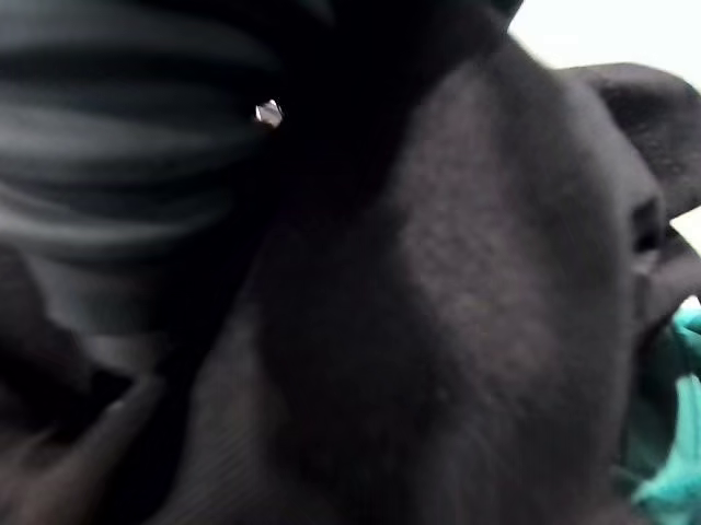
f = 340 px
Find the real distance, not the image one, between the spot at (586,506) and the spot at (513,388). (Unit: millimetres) around 30 mm
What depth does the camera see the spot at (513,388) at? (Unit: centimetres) around 8 cm
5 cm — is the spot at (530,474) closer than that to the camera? no
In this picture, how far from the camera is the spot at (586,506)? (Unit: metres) around 0.08 m
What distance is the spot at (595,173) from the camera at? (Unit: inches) around 3 in
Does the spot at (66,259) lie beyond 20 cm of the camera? no
